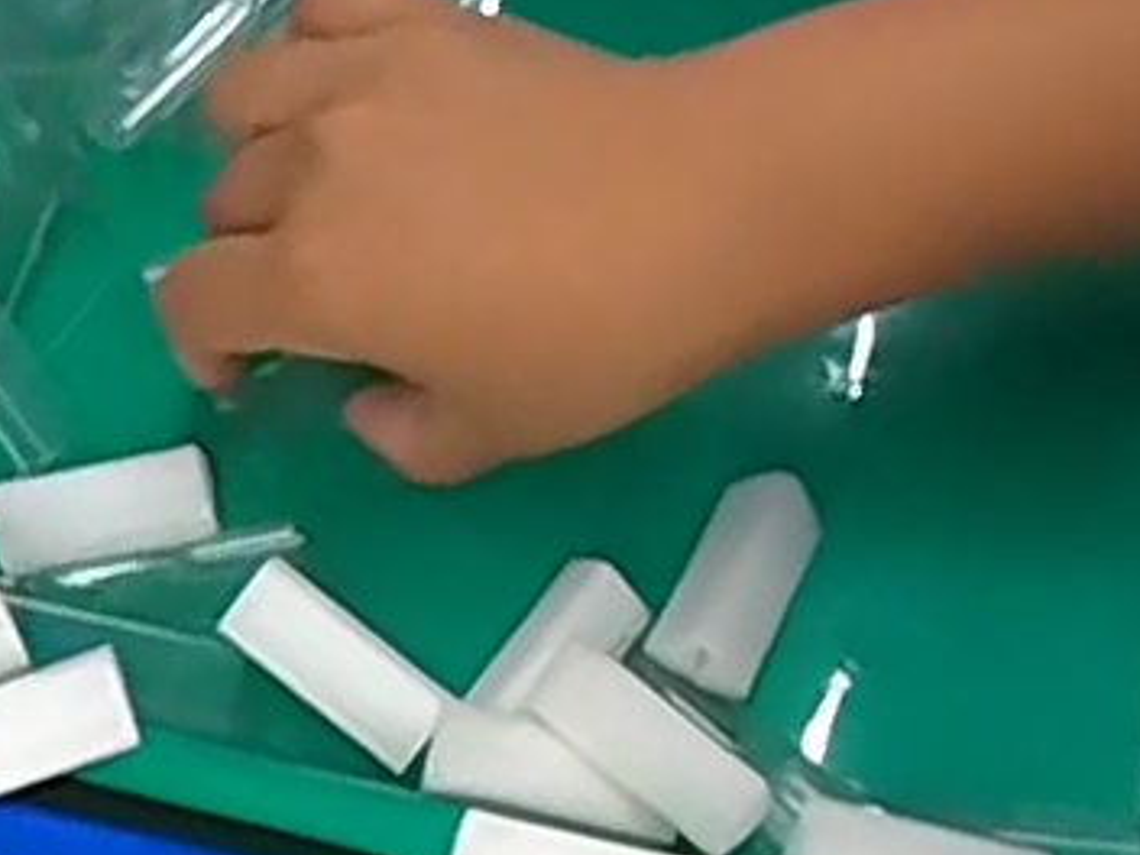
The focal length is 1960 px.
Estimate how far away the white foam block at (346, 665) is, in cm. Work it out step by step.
Edges: (240, 589), (429, 743)
Physical size ≈ 4.6 cm
Size in pixels = √((429 - 240)² + (743 - 589)²) = 244 px
Depth = focal length × physical size / size in pixels = 1960 × 4.6 / 244 = 37.0 cm
